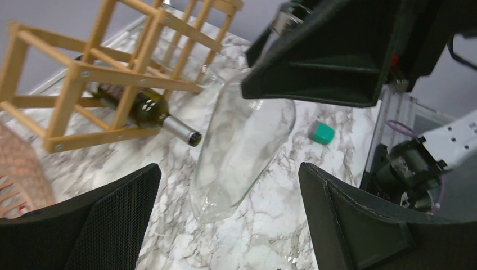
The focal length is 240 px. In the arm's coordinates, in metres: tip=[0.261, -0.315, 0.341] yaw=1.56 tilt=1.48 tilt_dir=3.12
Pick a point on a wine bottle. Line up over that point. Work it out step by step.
Wine bottle: pixel (149, 115)
Spot straight below the gripper: (214, 258)
Gap right in the picture: about -0.130 m
Gap up in the picture: about 0.217 m
Picture right, in the arm's axes = (cos(yaw), sin(yaw)) = (cos(1.56), sin(1.56)) = (0.011, 1.000)
Picture up, in the arm's axes = (-sin(yaw), cos(yaw)) = (-1.000, 0.011)
Move = gap right * picture right + gap up * picture up = -0.130 * (0.011, 1.000) + 0.217 * (-1.000, 0.011) = (-0.218, -0.128) m
Goal = tip + move = (0.261, -0.315) + (-0.218, -0.128) = (0.043, -0.443) m
Length of the move = sqrt((-0.218)^2 + (-0.128)^2) = 0.253 m
Lined up already (within 0.02 m)? 0.253 >= 0.02, so no
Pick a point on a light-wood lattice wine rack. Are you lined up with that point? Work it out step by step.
Light-wood lattice wine rack: pixel (141, 74)
Spot straight below the gripper: (214, 258)
Gap right in the picture: about -0.135 m
Gap up in the picture: about 0.237 m
Picture right, in the arm's axes = (cos(yaw), sin(yaw)) = (cos(1.56), sin(1.56)) = (0.011, 1.000)
Picture up, in the arm's axes = (-sin(yaw), cos(yaw)) = (-1.000, 0.011)
Move = gap right * picture right + gap up * picture up = -0.135 * (0.011, 1.000) + 0.237 * (-1.000, 0.011) = (-0.238, -0.132) m
Goal = tip + move = (0.261, -0.315) + (-0.238, -0.132) = (0.023, -0.447) m
Length of the move = sqrt((-0.238)^2 + (-0.132)^2) = 0.272 m
Lined up (within 0.02 m)? 0.272 >= 0.02, so no
